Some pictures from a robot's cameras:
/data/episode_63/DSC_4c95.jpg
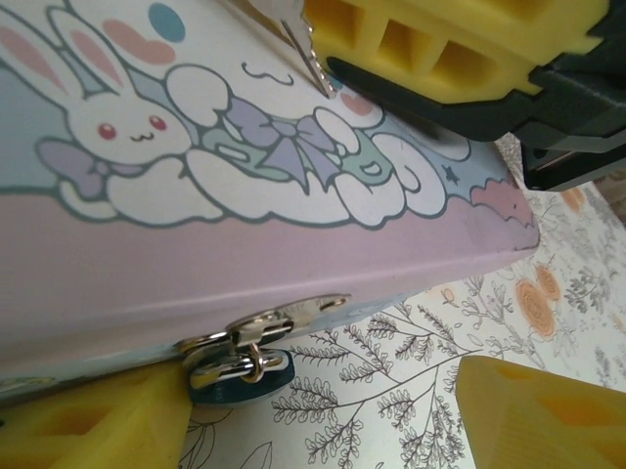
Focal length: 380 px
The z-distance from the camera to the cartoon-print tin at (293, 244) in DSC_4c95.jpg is 5.4 centimeters.
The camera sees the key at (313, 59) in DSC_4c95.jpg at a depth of 7.1 centimeters.
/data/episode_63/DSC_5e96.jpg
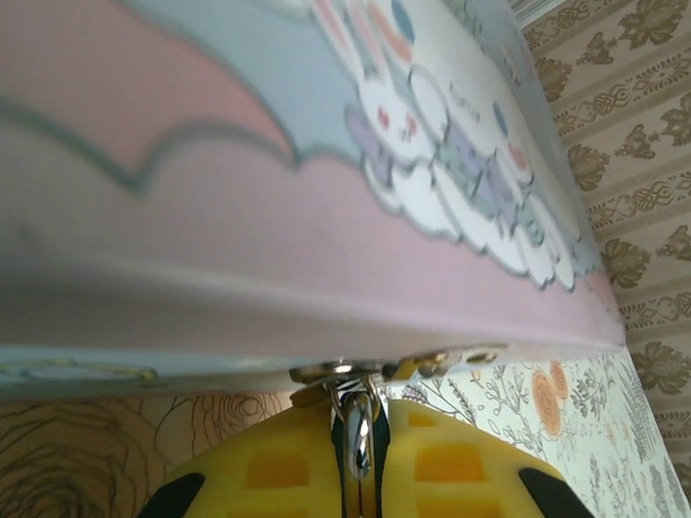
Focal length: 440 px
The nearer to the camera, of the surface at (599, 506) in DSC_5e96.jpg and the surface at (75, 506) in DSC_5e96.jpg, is the surface at (75, 506) in DSC_5e96.jpg.
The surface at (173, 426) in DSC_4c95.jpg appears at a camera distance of 8.5 centimeters.
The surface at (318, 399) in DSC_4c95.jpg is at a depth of 12.8 centimeters.
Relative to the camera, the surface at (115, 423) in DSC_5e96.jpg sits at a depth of 8.4 centimeters.
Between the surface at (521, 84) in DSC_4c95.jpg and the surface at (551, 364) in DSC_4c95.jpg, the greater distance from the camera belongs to the surface at (551, 364) in DSC_4c95.jpg.
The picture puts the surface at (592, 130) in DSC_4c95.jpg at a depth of 6.6 centimeters.
